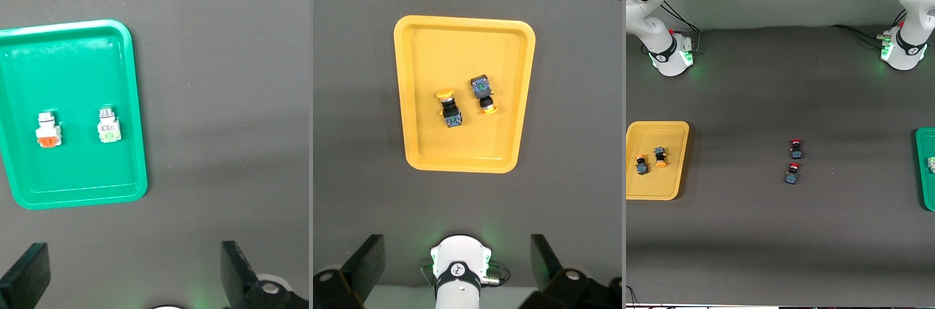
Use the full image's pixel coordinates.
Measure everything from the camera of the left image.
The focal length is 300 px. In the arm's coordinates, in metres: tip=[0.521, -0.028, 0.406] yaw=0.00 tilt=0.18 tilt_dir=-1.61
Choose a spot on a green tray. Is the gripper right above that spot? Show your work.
Green tray: pixel (76, 170)
Going straight down, the gripper lands at: (150, 124)
Gap right in the image ≈ -0.149 m
Gap up in the image ≈ -0.090 m
Image right, in the arm's axes = (cos(yaw), sin(yaw)) = (cos(0.00), sin(0.00)) = (1.000, 0.000)
Image up, in the arm's axes = (-sin(yaw), cos(yaw)) = (0.000, 1.000)
Move = gap right × image right + gap up × image up = -0.149 × (1.000, 0.000) + (-0.090) × (0.000, 1.000) = (-0.149, -0.090) m
New position = tip + move = (0.521, -0.028) + (-0.149, -0.090) = (0.372, -0.118) m
Length of the move = √((-0.149)² + (-0.090)²) = 0.174 m
Lined up (within 0.02 m)? 0.174 ≥ 0.02, so no
